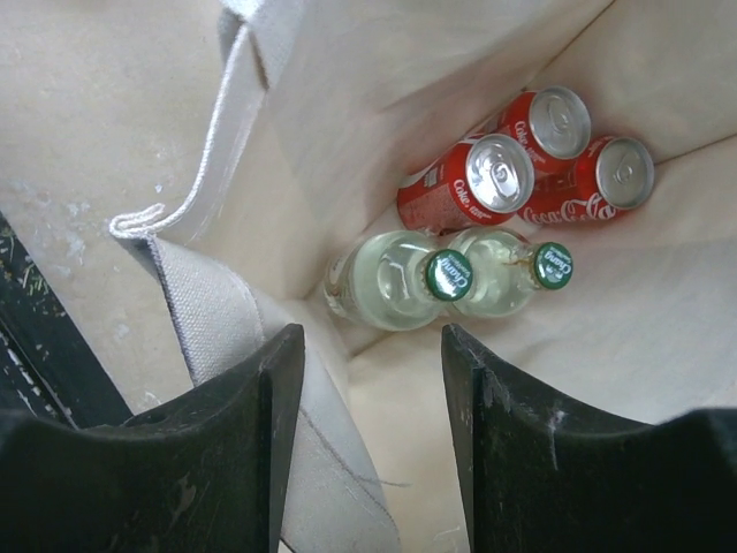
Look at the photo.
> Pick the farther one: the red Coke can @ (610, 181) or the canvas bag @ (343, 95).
red Coke can
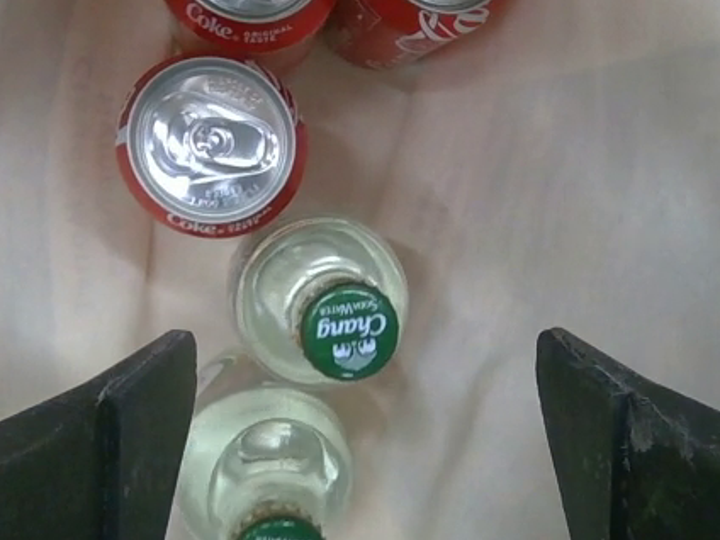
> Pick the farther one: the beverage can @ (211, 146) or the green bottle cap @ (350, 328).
beverage can
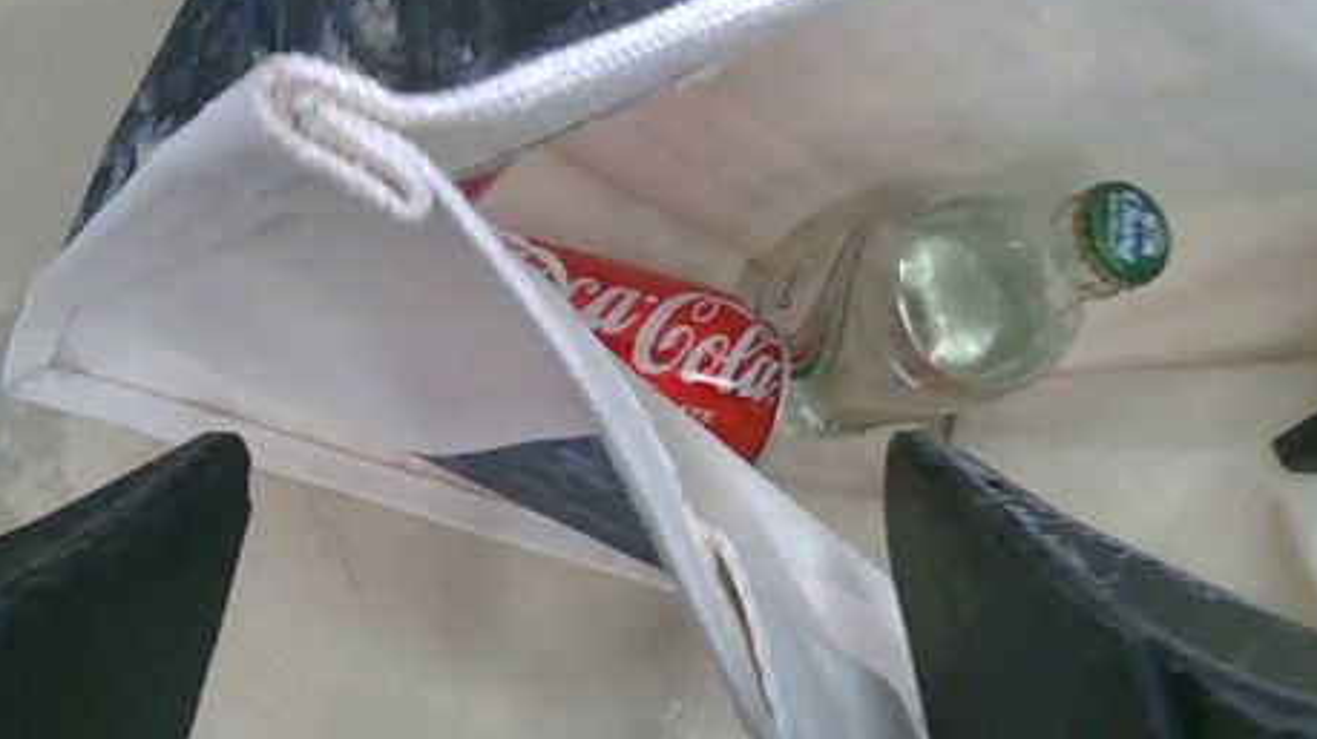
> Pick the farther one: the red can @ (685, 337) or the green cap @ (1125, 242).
red can
